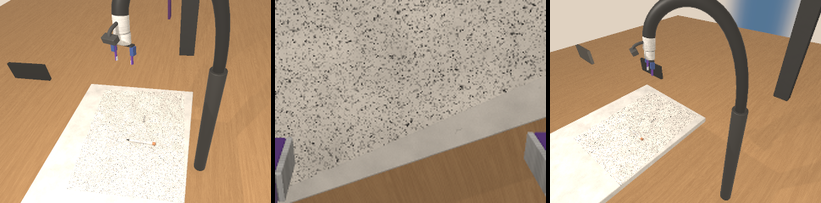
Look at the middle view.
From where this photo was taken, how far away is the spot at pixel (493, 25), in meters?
I'd say 0.350 meters.
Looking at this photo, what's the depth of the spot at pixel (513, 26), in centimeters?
35.1 centimeters or so.
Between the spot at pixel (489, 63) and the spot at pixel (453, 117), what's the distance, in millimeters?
Roughly 57 millimeters in a straight line.
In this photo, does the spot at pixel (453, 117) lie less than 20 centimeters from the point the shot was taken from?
no
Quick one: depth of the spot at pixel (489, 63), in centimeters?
It's about 36.1 centimeters away.
